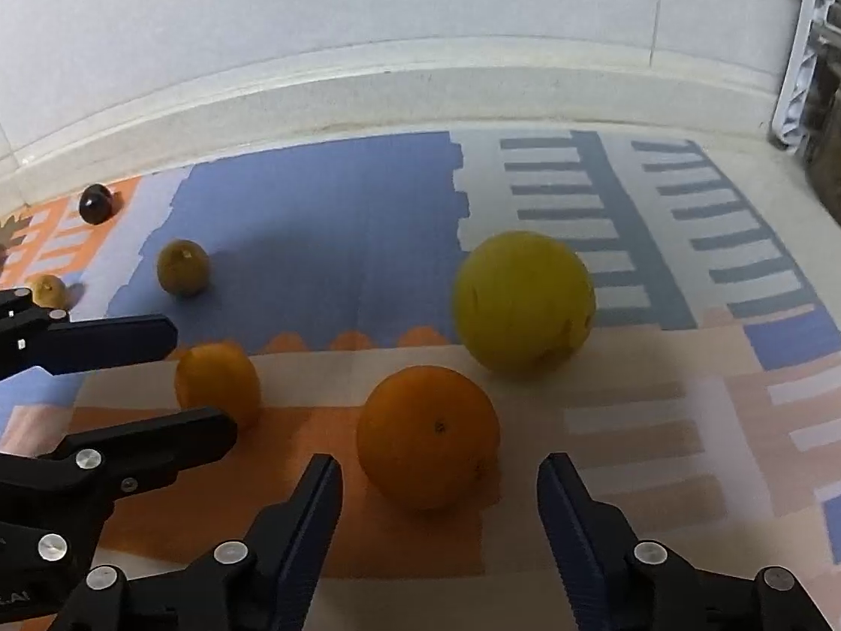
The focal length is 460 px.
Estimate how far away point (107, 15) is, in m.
0.215
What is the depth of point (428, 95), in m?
0.291
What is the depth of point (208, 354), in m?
0.142
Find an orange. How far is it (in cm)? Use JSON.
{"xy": [426, 427], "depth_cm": 11.7}
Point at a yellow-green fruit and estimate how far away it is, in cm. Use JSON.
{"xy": [522, 291], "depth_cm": 13.5}
